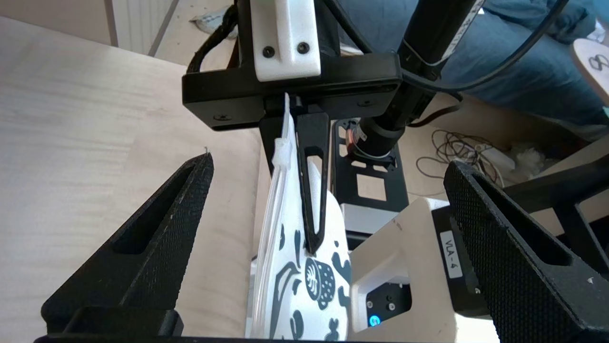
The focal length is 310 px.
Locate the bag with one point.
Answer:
(309, 286)

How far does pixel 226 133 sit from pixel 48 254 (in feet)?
0.62

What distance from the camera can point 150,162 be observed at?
0.30 m

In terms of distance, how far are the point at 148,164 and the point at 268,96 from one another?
0.622 ft

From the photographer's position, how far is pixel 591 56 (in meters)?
1.07

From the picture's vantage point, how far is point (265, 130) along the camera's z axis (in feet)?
0.56

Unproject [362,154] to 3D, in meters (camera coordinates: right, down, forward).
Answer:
(0.108, -0.044, 0.602)

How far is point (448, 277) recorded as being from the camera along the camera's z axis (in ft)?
0.81

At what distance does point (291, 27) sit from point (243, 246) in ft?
0.67

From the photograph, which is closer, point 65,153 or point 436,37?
point 65,153

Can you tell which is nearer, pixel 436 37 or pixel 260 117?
pixel 260 117

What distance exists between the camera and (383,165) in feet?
2.02

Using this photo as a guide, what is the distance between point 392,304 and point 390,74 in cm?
40.6

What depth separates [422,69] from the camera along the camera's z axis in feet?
1.36

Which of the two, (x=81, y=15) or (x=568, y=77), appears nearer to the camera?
(x=81, y=15)

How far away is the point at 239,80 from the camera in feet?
0.53

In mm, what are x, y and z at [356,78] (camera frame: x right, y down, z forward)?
(26, -51, 161)

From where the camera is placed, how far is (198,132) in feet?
1.10
